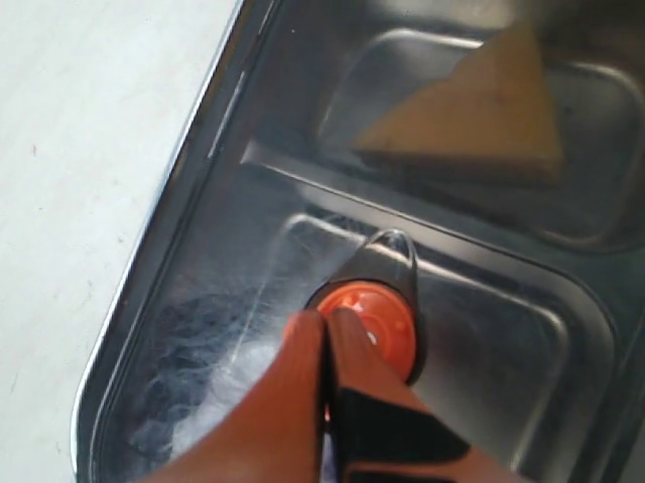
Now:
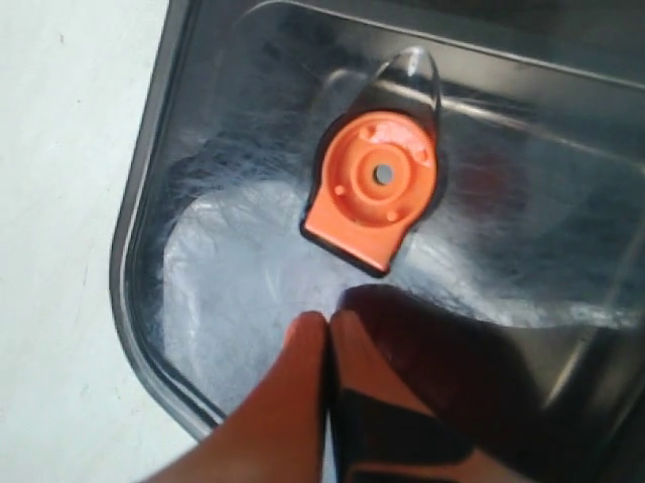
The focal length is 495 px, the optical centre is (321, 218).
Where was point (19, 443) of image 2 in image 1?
out of view
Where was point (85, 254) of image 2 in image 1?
[71, 359]
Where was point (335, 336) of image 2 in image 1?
on the gripper
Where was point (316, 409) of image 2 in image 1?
on the gripper
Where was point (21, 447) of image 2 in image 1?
out of view
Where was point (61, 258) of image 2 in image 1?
[46, 361]
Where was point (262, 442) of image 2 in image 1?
on the gripper
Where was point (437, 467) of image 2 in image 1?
on the gripper
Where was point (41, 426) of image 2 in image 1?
out of view
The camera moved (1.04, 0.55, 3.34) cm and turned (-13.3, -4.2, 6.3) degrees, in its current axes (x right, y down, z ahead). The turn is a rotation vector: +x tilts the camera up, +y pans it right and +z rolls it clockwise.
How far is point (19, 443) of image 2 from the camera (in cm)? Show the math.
Same point in image 1: out of view, so can't triangulate
Depth by eye ≈ 27.2 cm
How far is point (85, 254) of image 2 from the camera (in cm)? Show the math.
Same point in image 1: (71, 359)
Lens distortion: small
Without the rotation = (71, 359) rotated by (13.3, 4.2, -6.3) degrees = (134, 261)
Shift in x = 134 - 85 = 49 px
Pixels from centre = 134 - 321 = -187 px
Depth = (focal length * move right - pixels from centre * move ahead) / shift = (495 * 1.04 - (-187) * 3.34) / 49 = (514.8 - (-624.58)) / 49 = 1139.38 / 49 = 23.3 cm
